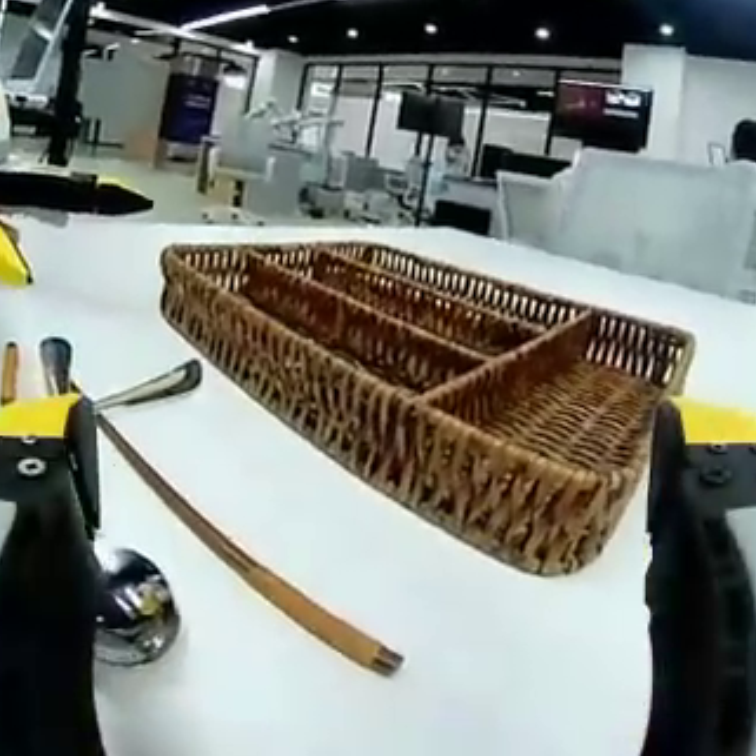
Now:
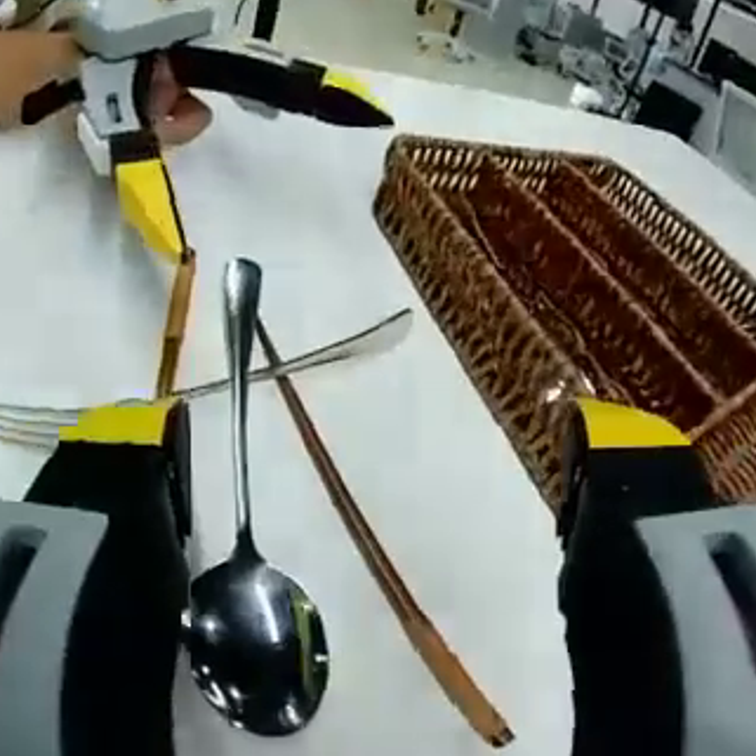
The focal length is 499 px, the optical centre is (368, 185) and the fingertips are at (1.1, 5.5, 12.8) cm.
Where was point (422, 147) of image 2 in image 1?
[191, 253]
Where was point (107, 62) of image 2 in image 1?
out of view
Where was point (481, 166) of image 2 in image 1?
[247, 263]
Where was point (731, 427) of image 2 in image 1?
[531, 394]
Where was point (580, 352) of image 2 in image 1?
[358, 364]
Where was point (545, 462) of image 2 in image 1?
[338, 443]
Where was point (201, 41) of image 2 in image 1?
[4, 166]
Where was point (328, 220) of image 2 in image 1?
[119, 315]
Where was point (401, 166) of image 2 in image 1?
[176, 268]
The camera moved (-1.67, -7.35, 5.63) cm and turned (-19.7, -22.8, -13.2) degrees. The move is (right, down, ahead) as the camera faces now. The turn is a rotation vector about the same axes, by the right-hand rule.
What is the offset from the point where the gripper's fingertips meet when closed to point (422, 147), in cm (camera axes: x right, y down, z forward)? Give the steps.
In image 1: (191, 253)
Lens distortion: small
Without the rotation = (191, 253) rotated by (19.7, 22.8, 13.2) degrees = (405, 61)
Disparity in y = 61 - 147 = -86 px
Pixels from centre = 61 - 185 = -124 px
Depth = (focal length × move down - pixels from centre × move ahead) / disparity = (499 × (-7.35) - (-124) × 5.63) / (-86) = (-3667.65 - (-698.12)) / (-86) = -2969.53 / (-86) = 34.5 cm
Right of the camera = (x - centre x) × depth / focal length = (422 - 368) × 34.5 / 499 = 3.7 cm
Down from the camera = (y - centre y) × depth / focal length = (147 - 185) × 34.5 / 499 = -2.6 cm
From the fingertips = (right, down, depth) - fingertips = (3.7, -2.6, 34.5) - (1.1, 5.5, 12.8) = (2.6, -8.1, 21.7) cm
Between the fingers? no
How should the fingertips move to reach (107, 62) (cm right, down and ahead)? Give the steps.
In image 1: out of view, so can't triangulate
Estimated depth ≈ 23.7 cm
Right of the camera ≈ -14.1 cm
Down from the camera ≈ -6.7 cm
From the fingertips = (right, down, depth) - fingertips = (-14.1, -6.7, 23.7) - (1.1, 5.5, 12.8) = (-15.2, -12.2, 10.9) cm
Between the fingers? no
